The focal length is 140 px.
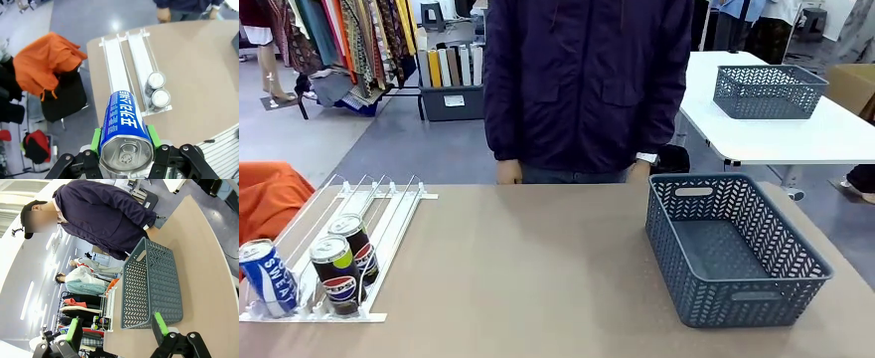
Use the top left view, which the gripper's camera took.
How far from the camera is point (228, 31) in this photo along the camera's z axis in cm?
57.5

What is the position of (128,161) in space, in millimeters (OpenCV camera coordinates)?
(7, 61, 107)

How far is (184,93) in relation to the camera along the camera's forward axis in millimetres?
526

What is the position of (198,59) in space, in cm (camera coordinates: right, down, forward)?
(37.5, -15.3, 55.6)

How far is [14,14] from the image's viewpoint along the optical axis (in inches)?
83.92

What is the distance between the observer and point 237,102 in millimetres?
476

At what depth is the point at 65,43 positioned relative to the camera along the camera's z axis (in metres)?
1.007

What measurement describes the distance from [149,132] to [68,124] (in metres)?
1.539

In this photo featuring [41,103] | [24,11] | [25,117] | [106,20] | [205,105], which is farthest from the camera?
[24,11]

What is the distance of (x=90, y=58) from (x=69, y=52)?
19.12 inches

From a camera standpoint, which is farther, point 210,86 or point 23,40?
point 23,40

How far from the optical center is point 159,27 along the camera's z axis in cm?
62.5

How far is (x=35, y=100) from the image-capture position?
1449 mm

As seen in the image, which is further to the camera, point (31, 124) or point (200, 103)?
point (31, 124)

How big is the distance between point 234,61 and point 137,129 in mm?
761

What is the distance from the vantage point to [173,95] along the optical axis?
0.530 m

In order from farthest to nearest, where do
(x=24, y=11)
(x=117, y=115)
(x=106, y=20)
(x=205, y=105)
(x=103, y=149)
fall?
1. (x=24, y=11)
2. (x=106, y=20)
3. (x=205, y=105)
4. (x=117, y=115)
5. (x=103, y=149)

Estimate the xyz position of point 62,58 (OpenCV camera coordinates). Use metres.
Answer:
(-0.453, -0.264, 0.987)

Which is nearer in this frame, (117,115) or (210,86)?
(117,115)

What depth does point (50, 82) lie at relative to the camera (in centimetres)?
108.0

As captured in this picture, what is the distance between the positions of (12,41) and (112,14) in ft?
6.240

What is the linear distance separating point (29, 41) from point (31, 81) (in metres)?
1.302

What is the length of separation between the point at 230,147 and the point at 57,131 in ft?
5.504
